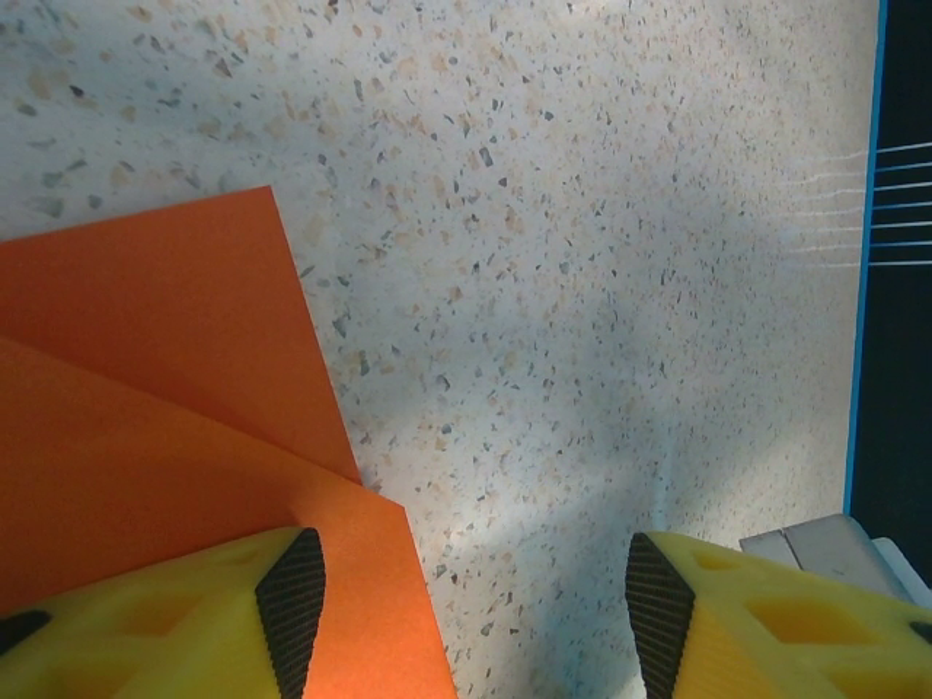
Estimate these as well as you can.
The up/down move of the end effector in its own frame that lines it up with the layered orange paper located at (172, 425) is 28 mm up.
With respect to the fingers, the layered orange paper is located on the left.
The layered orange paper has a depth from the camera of 78 mm.
